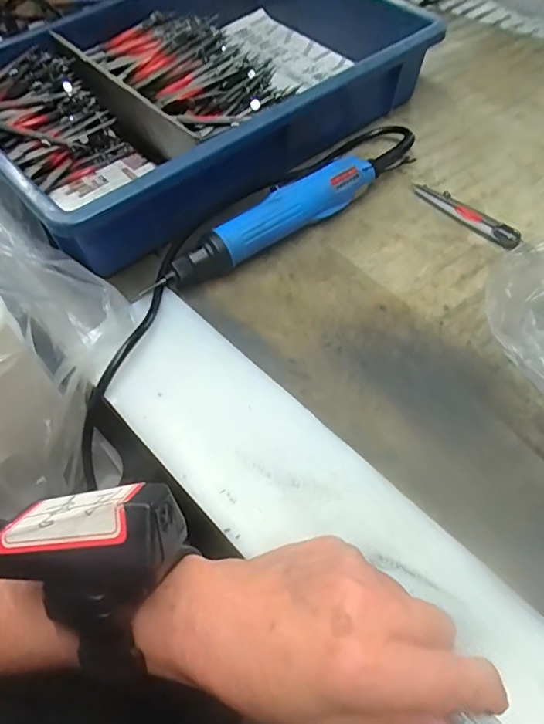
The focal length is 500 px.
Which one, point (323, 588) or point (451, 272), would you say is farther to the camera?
point (451, 272)

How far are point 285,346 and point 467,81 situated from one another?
41.8cm

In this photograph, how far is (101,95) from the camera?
48.5 centimetres

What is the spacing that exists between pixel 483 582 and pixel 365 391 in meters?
0.137

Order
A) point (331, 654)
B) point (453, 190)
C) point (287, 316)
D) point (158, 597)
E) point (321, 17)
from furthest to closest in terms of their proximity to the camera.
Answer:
point (321, 17) > point (453, 190) > point (287, 316) > point (158, 597) > point (331, 654)

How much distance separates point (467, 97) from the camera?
54.9 cm

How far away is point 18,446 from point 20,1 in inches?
22.13

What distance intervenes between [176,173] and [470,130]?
1.064ft

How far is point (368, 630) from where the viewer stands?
7.05 inches

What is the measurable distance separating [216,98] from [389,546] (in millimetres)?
397

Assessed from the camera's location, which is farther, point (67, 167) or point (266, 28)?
point (266, 28)

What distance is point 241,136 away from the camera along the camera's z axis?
1.303ft

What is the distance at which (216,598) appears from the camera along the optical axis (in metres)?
0.208

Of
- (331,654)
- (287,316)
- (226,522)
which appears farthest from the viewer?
(287,316)

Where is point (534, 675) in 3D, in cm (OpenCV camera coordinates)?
(13.1, 15.7, 25.0)

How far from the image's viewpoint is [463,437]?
33.6 centimetres

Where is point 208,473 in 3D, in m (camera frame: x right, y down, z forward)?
(-0.040, 0.071, 0.317)

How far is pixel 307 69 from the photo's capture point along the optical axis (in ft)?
1.894

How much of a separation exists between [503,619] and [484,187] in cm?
37.2

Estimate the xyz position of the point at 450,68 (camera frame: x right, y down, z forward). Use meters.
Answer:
(0.209, -0.344, 0.586)

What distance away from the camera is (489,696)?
7.19 inches

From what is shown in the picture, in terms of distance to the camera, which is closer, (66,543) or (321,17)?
(66,543)

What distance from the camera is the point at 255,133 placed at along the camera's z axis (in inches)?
15.90
